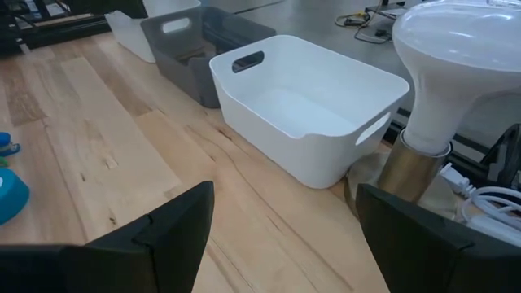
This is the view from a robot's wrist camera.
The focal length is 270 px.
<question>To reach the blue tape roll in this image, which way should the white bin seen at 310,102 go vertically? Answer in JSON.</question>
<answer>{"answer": "down"}</answer>
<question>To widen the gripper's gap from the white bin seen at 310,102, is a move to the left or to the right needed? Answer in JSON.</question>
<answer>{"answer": "left"}</answer>
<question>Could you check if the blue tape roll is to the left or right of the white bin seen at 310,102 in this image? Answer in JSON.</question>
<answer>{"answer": "left"}</answer>
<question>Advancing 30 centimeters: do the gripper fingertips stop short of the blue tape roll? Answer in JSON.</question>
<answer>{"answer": false}</answer>
